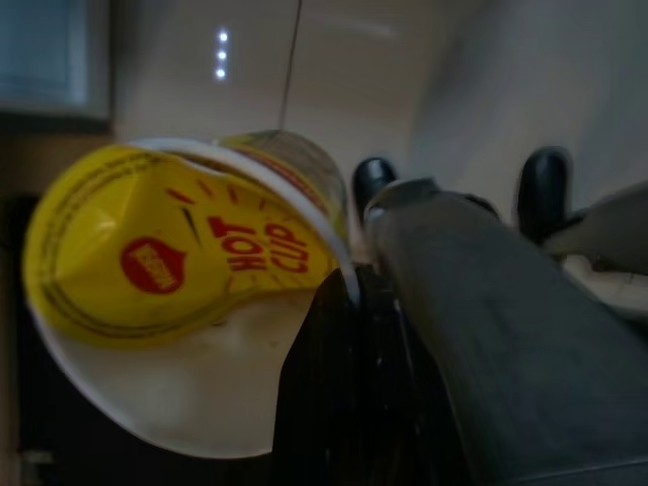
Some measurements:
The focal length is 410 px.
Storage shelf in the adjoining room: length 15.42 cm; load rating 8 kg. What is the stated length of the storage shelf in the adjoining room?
The stated length of the storage shelf is 15.42 cm.
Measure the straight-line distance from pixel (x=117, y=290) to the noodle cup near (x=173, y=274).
0.7 inches.
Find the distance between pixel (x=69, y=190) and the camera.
4.0 inches.
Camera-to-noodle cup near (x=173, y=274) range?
5.1 inches.
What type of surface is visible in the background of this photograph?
A pale, glossy, tiled surface
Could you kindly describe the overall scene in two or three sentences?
The photograph shows a dim, slightly blurred view in which a yellow item printed with red lettering reading "HOT CUP" lies against a white, rounded surface. Dark, pointed gripper parts appear at the lower centre, and a thick grey bar extends towards the lower right. A pale, glossy surface with a thin dark seam and a few small light reflections is visible behind them.
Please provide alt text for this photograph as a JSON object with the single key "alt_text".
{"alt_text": "A yellow item labelled HOT CUP beside a white rounded surface, with dark gripper parts and a thick grey bar in the foreground."}
